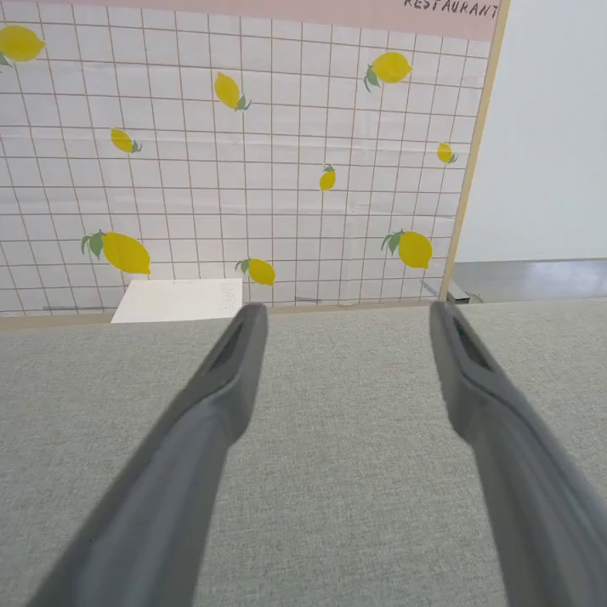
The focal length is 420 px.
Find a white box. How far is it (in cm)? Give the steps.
Pixel: (175, 301)
Endpoints: (121, 301), (243, 298)
Size in pixels = √((243 − 121)² + (301 − 298)²) = 122 px
True size ≈ 22.2 cm
Depth = focal length × true size ÷ size in pixels = 420 × 22.2 ÷ 122 = 76.4 cm
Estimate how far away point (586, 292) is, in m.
1.210
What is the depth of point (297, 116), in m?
0.727
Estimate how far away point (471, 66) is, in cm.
73.9
